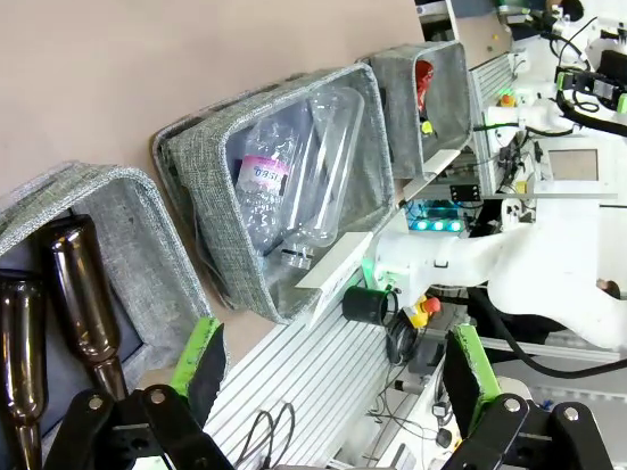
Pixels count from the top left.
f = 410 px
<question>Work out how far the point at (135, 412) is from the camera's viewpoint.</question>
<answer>9.7 cm</answer>
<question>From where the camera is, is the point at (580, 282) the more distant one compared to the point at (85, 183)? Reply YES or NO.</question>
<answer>YES</answer>
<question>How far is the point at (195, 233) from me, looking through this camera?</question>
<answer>41.4 cm</answer>
